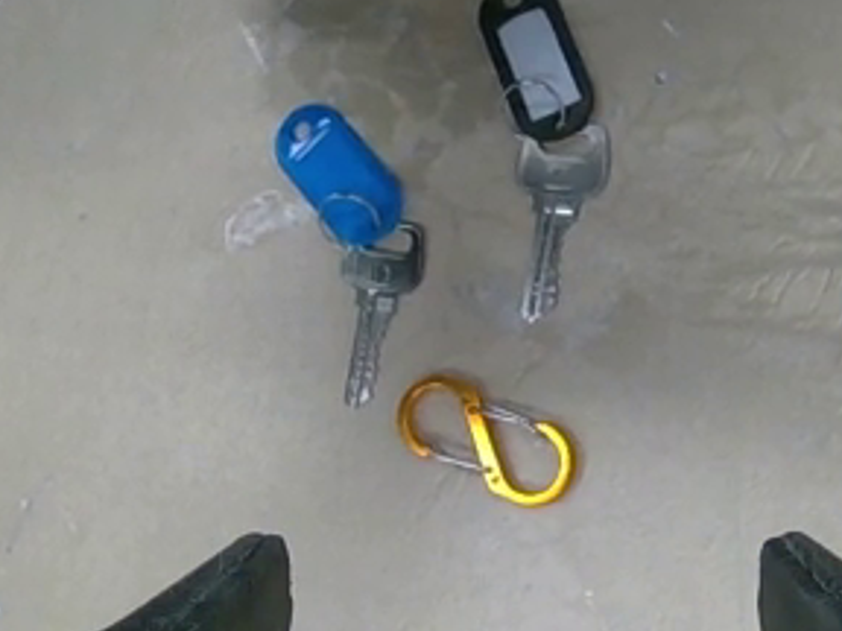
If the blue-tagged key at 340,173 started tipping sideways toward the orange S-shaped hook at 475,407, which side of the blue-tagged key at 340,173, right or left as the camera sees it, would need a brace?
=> right
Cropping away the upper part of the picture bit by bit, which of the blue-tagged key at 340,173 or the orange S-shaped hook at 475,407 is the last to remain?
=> the orange S-shaped hook
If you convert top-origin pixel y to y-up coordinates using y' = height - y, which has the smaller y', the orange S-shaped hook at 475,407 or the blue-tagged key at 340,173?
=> the orange S-shaped hook
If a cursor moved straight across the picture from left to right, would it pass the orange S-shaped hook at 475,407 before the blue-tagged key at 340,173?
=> no
